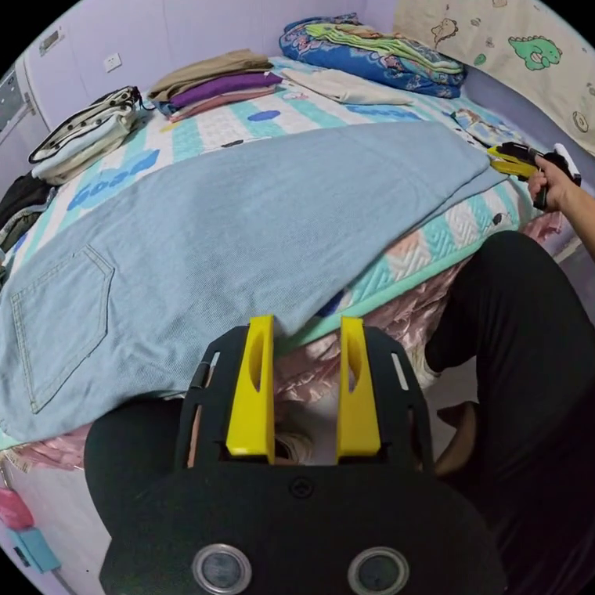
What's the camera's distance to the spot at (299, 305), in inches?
8.6 inches
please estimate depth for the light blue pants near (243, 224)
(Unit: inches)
9.6 inches
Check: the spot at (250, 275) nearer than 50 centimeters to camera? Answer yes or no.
Yes
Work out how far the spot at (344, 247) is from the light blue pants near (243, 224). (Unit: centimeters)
11.9 centimeters
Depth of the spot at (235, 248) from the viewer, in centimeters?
23.1 centimeters
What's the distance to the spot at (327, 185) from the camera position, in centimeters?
27.8 centimeters
